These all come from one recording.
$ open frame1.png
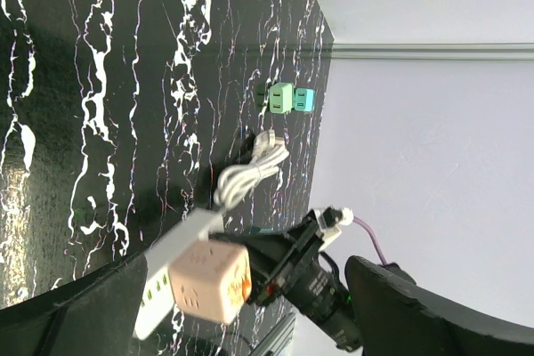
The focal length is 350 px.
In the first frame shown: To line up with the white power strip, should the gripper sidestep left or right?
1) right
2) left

2)

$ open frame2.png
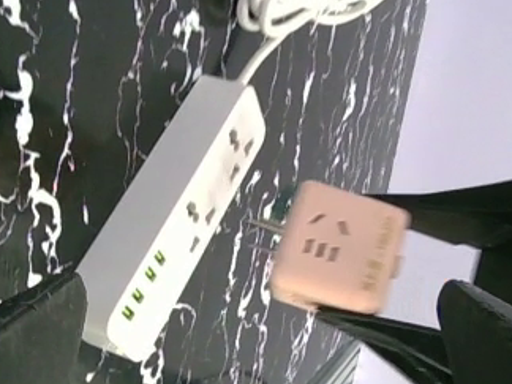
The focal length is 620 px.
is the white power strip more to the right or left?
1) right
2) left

2)

